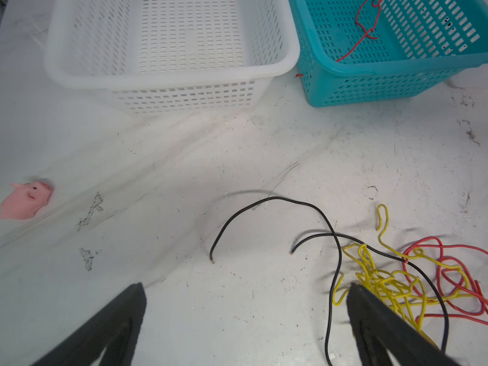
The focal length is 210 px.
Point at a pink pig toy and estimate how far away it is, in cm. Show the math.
Pixel: (28, 199)
Endpoints: (25, 184), (25, 218)
Apparent span = 218 - 184 = 34 px
Real span ≈ 3.9 cm
Distance = focal length * real span / apparent span = 210 * 3.9 / 34 = 24.1 cm
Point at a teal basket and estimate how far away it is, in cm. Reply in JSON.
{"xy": [437, 37], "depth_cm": 32.2}
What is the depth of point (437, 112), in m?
0.347
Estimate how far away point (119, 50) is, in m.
0.310
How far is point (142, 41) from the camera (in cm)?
35.0
